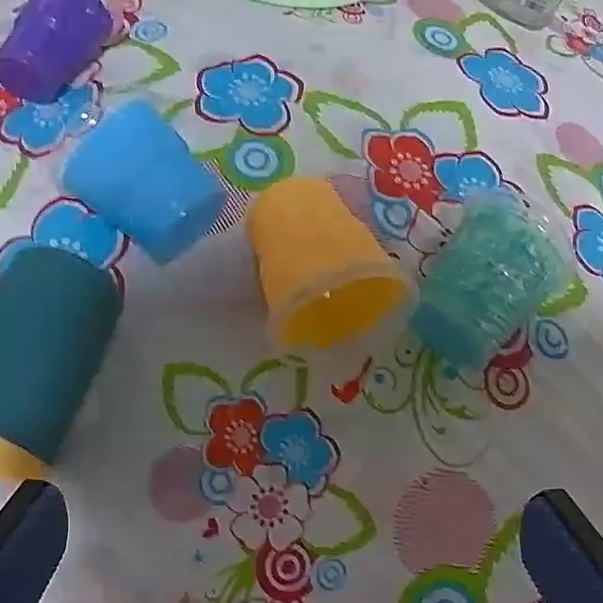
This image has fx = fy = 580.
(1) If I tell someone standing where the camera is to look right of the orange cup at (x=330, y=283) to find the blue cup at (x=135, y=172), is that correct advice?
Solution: no
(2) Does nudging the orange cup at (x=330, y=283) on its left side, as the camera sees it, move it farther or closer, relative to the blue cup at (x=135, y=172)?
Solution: farther
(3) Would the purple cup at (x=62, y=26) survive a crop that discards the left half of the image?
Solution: no
